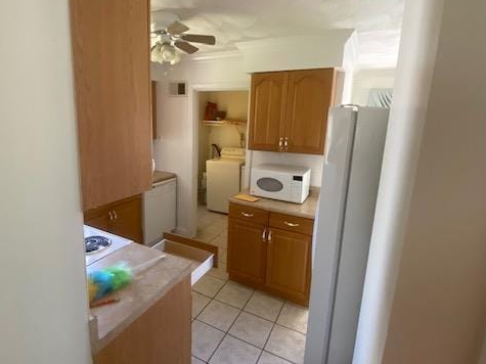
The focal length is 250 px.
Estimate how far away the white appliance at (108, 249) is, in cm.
155.1
